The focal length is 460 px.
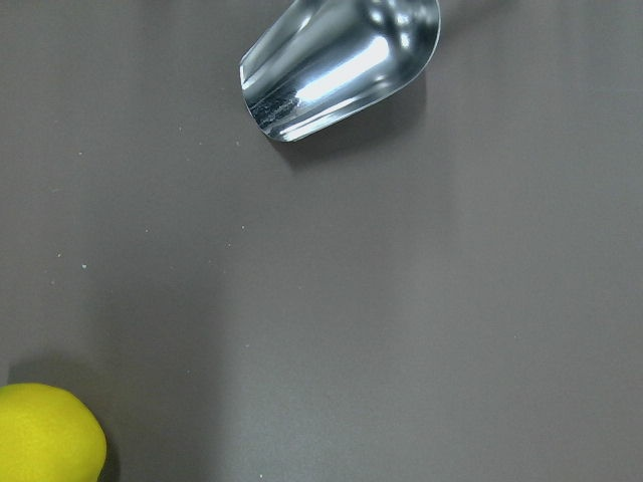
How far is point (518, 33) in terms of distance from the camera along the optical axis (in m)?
0.360

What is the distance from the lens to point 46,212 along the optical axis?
1.118 ft

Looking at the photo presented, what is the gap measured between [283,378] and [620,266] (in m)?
0.269

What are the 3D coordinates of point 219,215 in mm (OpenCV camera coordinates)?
(-77, -18, 345)

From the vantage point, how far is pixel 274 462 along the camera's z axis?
0.338 metres

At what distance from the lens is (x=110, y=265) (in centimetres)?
34.1

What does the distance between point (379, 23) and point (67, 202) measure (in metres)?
0.259

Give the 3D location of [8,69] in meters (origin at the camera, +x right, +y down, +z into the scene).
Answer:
(-0.234, -0.127, 0.345)

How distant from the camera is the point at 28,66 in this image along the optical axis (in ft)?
1.133

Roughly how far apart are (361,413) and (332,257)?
11.7cm

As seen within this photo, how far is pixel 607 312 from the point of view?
35.2 cm

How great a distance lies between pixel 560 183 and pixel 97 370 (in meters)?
0.372

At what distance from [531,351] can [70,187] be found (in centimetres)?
36.4

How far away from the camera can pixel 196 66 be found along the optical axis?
0.350 meters

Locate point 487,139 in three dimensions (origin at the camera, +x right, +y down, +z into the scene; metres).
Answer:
(0.126, -0.077, 0.355)

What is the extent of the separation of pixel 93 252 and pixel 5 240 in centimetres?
6.5

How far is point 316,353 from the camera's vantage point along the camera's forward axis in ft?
1.125

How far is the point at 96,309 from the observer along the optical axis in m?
0.339
